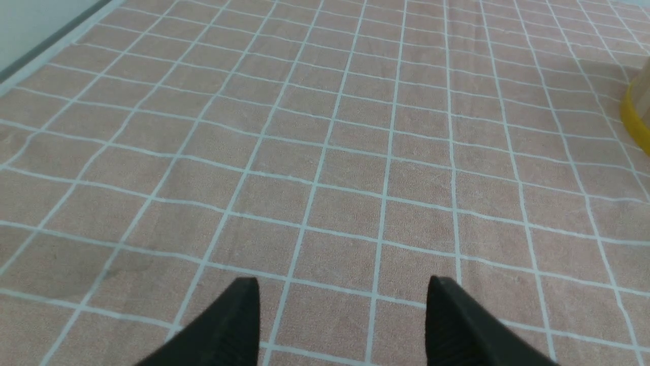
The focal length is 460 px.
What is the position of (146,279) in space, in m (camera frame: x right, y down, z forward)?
(-0.090, 0.045, 0.227)

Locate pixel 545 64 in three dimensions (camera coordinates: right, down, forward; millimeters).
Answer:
(217, -124, 463)

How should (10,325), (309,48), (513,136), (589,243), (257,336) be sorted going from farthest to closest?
(309,48) → (513,136) → (589,243) → (10,325) → (257,336)

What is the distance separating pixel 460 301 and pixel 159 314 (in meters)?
0.161

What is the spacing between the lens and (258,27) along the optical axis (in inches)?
17.33

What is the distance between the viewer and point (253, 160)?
0.301 m

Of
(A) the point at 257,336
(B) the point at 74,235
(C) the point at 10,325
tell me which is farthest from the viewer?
(B) the point at 74,235

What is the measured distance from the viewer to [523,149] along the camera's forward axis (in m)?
0.352

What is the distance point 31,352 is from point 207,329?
0.154 metres

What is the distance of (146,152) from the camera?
294mm

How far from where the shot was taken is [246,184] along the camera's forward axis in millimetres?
284

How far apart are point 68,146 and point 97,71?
92mm

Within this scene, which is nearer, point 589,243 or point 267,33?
point 589,243

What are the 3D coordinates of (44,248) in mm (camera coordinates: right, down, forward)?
(-143, 30, 232)

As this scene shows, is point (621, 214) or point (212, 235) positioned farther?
point (621, 214)

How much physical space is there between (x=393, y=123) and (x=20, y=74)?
27.7 centimetres

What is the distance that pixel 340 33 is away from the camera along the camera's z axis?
1.496 ft

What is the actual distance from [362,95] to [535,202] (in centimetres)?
15.6

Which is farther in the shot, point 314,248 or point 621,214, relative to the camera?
point 621,214

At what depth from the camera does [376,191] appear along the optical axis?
0.971 ft

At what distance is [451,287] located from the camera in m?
0.108

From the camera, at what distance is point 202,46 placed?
0.401m

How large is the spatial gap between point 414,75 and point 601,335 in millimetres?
257
